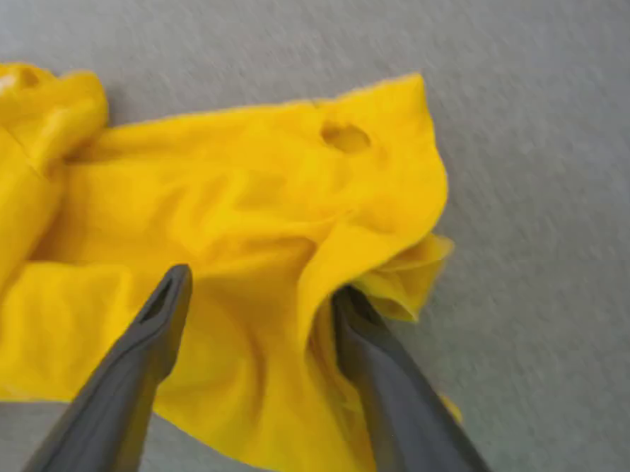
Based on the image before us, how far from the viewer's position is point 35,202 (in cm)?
12.1

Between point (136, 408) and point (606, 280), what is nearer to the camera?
point (136, 408)

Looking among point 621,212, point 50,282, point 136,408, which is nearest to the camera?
point 136,408

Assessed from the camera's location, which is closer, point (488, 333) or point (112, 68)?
point (488, 333)

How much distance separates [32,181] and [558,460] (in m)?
0.205

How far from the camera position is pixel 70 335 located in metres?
0.109

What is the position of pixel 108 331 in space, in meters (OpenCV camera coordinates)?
(-0.070, 0.033, 0.110)

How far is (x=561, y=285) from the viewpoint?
13.0 cm

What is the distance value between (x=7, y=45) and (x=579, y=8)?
0.958ft

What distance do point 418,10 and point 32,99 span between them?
17.8cm

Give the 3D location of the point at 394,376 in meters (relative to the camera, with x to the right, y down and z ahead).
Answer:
(0.016, 0.029, 0.075)

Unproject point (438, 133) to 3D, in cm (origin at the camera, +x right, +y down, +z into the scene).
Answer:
(4.7, -4.0, 14.5)

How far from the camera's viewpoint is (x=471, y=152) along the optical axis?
143mm

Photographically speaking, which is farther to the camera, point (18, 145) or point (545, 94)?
point (545, 94)

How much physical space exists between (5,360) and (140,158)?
9.0 centimetres

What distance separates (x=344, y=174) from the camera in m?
0.129

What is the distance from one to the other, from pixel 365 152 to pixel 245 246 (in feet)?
0.185

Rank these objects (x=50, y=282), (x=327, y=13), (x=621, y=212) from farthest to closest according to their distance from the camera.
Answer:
(x=327, y=13)
(x=621, y=212)
(x=50, y=282)

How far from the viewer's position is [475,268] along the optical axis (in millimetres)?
131

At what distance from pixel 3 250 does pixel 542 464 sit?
7.67 inches

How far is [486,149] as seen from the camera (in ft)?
0.471

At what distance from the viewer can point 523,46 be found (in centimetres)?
15.8

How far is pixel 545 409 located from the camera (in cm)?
11.9
